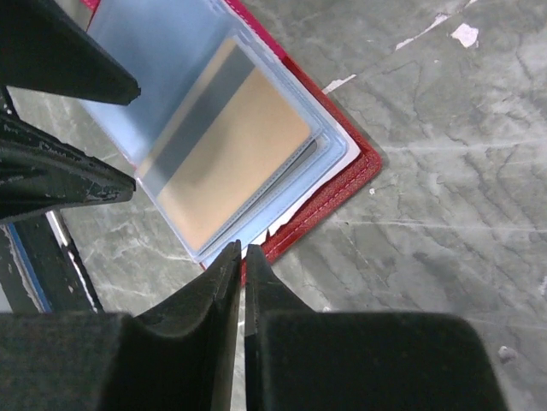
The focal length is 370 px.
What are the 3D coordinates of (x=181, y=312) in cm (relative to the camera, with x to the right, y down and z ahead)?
(-1.9, 2.2, 7.6)

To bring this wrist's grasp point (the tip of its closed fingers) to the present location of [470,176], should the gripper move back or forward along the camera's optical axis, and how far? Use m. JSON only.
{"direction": "back", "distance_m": 0.019}

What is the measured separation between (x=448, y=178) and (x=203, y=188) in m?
0.102

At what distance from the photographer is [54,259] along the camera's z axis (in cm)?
27.0

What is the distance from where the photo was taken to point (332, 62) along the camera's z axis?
0.143 meters

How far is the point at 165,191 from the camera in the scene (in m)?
0.184

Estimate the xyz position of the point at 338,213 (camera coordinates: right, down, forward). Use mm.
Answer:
(27, 3, 155)

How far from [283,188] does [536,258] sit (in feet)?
0.299

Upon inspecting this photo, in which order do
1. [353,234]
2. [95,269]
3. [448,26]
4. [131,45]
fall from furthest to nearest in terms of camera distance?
1. [95,269]
2. [131,45]
3. [353,234]
4. [448,26]

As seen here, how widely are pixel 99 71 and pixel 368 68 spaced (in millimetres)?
113

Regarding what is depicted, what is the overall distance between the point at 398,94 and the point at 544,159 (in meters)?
0.050

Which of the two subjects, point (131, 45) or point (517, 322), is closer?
point (517, 322)

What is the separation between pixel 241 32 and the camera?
0.150 m

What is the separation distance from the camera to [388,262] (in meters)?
0.150

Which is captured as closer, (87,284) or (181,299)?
(181,299)

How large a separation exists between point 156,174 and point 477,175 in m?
0.140

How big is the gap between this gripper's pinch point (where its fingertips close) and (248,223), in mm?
20

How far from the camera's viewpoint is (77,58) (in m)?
0.151

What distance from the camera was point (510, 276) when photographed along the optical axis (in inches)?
5.15

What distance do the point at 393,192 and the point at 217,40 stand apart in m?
0.096

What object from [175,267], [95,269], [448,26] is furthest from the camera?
[95,269]

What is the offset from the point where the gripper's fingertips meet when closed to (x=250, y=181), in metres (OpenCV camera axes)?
(0.003, -0.028, 0.011)

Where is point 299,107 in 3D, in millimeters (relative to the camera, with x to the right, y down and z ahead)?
(10, -37, 142)

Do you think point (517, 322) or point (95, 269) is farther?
point (95, 269)

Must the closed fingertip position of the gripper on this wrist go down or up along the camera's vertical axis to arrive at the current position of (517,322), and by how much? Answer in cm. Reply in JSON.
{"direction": "down", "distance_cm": 2.3}

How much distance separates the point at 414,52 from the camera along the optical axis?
0.425 feet

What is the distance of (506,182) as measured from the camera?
12.5cm
